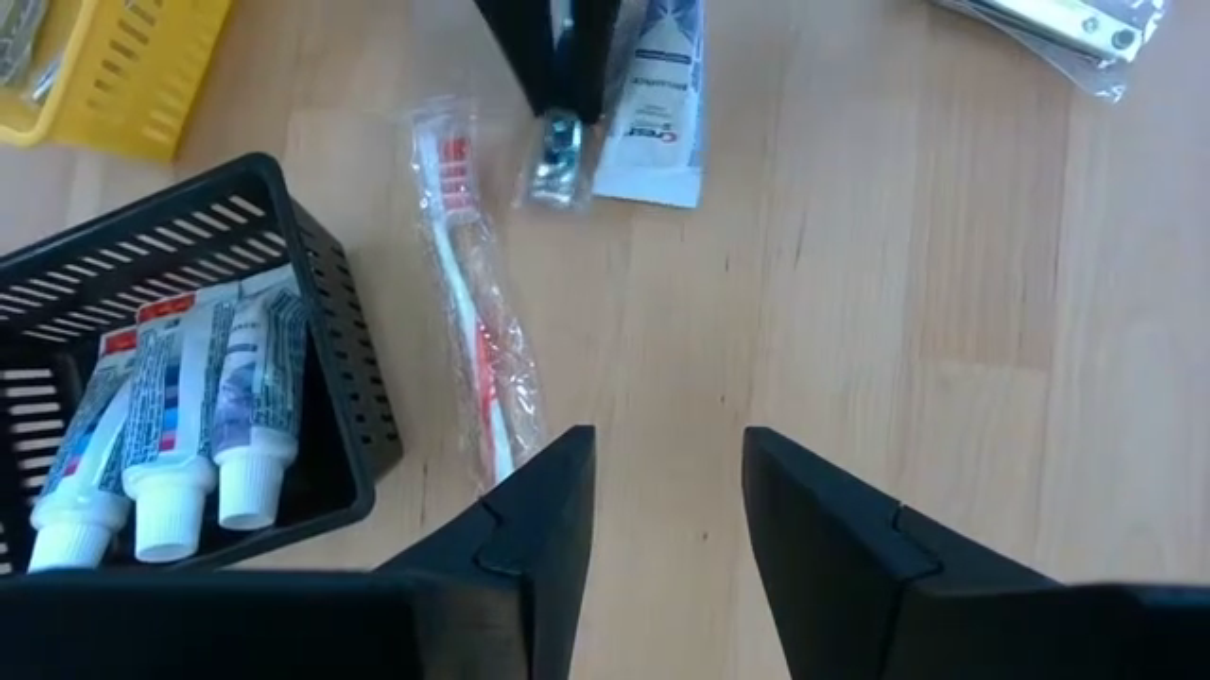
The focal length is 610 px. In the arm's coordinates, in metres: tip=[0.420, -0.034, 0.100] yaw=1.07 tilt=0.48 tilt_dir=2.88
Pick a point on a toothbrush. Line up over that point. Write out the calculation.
Toothbrush: pixel (473, 310)
Spot straight below the gripper: (679, 434)
Gap right in the image ≈ -0.073 m
Gap up in the image ≈ 0.044 m
Image right, in the arm's axes = (cos(yaw), sin(yaw)) = (cos(1.07), sin(1.07)) = (0.480, 0.877)
Image up, in the arm's axes = (-sin(yaw), cos(yaw)) = (-0.877, 0.480)
Move = gap right × image right + gap up × image up = -0.073 × (0.480, 0.877) + 0.044 × (-0.877, 0.480) = (-0.074, -0.043) m
Goal = tip + move = (0.420, -0.034) + (-0.074, -0.043) = (0.346, -0.077) m
Length of the move = √((-0.074)² + (-0.043)²) = 0.086 m
Lined up before the move (within 0.02 m)? 0.086 ≥ 0.02, so no
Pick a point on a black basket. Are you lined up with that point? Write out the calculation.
Black basket: pixel (341, 378)
Spot straight below the gripper: (679, 434)
Gap right in the image ≈ -0.095 m
Gap up in the image ≈ 0.017 m
Image right, in the arm's axes = (cos(yaw), sin(yaw)) = (cos(1.07), sin(1.07)) = (0.480, 0.877)
Image up, in the arm's axes = (-sin(yaw), cos(yaw)) = (-0.877, 0.480)
Move = gap right × image right + gap up × image up = -0.095 × (0.480, 0.877) + 0.017 × (-0.877, 0.480) = (-0.061, -0.075) m
Goal = tip + move = (0.420, -0.034) + (-0.061, -0.075) = (0.359, -0.109) m
Length of the move = √((-0.061)² + (-0.075)²) = 0.097 m
Lined up (within 0.02 m)? 0.097 ≥ 0.02, so no
